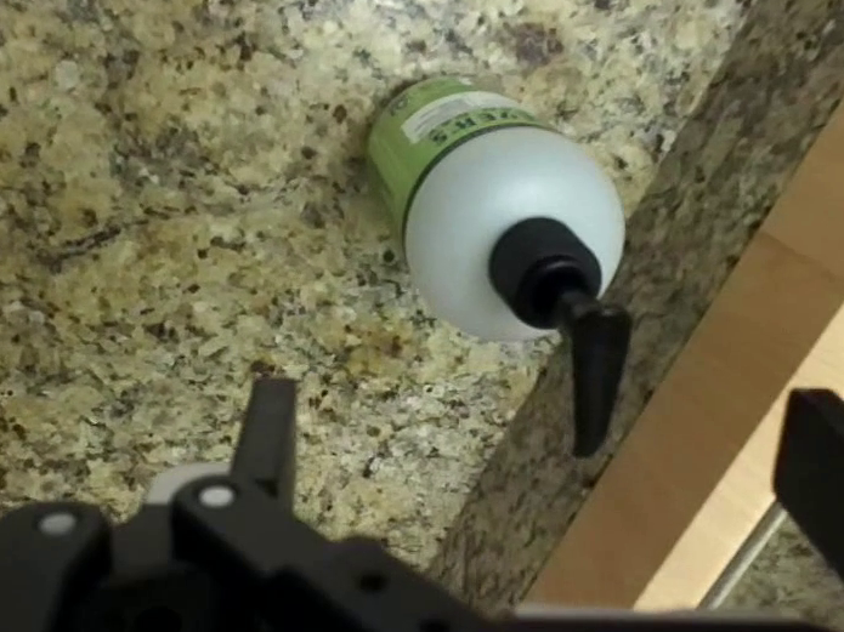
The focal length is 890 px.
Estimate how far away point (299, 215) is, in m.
0.373
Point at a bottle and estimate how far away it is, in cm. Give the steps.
Pixel: (497, 191)
Edges: (447, 322), (601, 167)
Size in pixels = √((601 − 447)² + (322 − 167)²) = 218 px
Real size ≈ 6.4 cm
Distance from the camera = focal length × real size ÷ size in pixels = 890 × 6.4 ÷ 218 = 26.1 cm
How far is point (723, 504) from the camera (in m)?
0.287
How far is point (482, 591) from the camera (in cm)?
40.1
